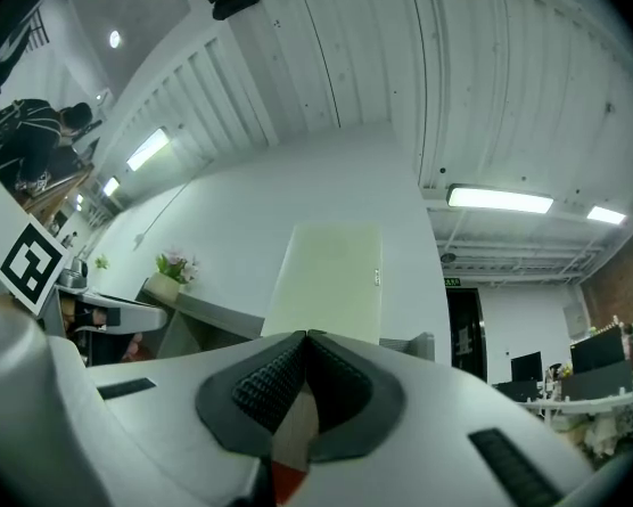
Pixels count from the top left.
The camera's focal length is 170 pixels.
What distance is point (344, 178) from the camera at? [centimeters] 77.2
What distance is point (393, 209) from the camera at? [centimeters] 57.3
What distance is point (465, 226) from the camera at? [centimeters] 182.7
